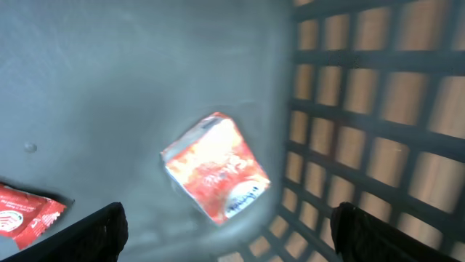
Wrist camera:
the packet at 212,166 left/right of gripper = left
the packet at 212,166 distance along gripper axis (m) = 0.06
